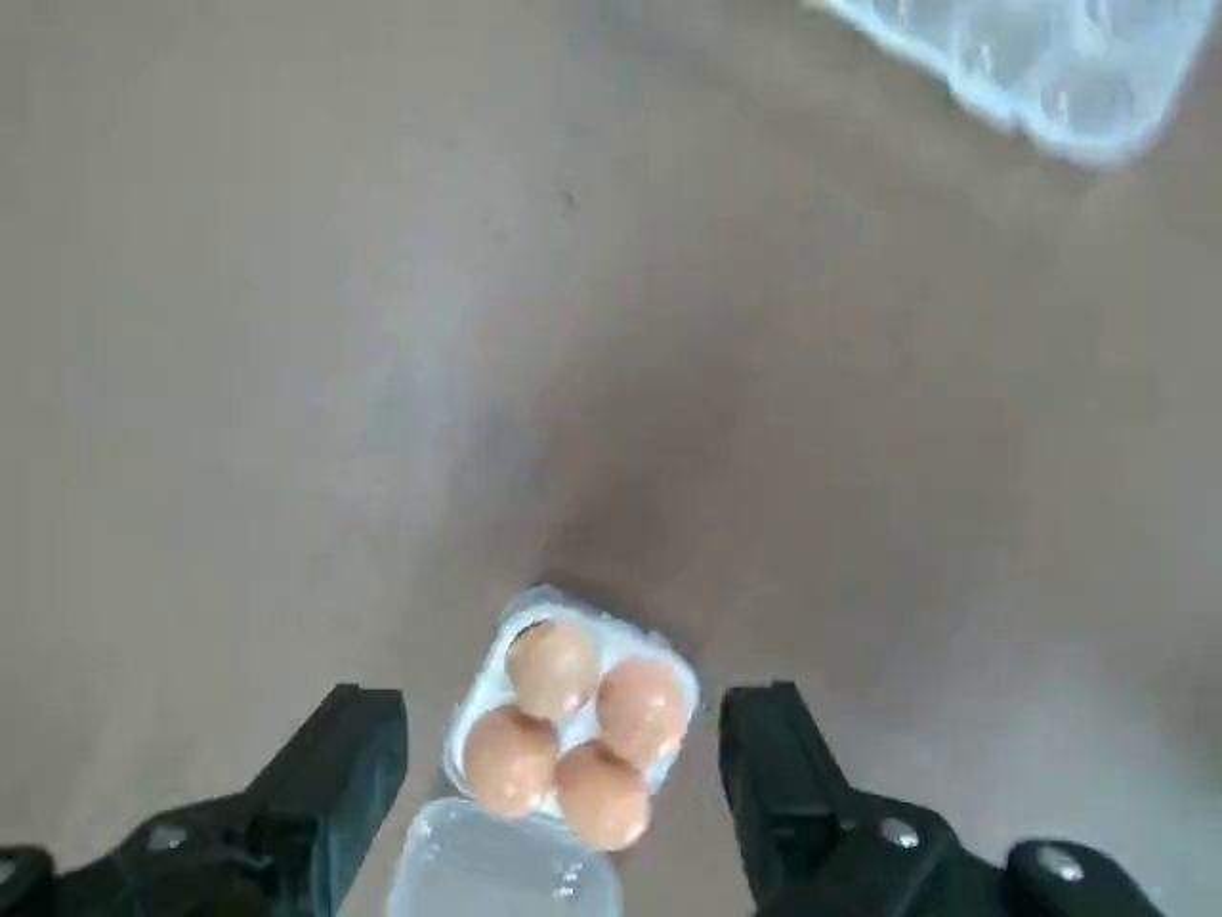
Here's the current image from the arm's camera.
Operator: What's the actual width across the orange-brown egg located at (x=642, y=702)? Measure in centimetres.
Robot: 4.0cm.
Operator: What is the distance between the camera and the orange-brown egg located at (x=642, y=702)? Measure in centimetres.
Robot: 32.9cm.
